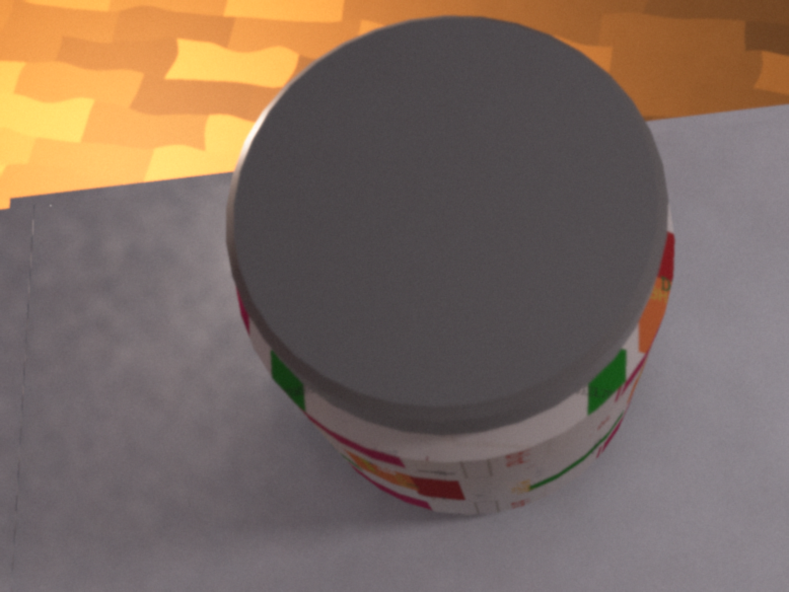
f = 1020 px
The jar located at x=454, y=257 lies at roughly 6.9 inches from the camera.
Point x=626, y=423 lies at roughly 10.1 inches from the camera.
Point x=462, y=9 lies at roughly 33.2 inches from the camera.
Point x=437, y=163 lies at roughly 7.1 inches from the camera.
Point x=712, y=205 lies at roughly 10.7 inches from the camera.
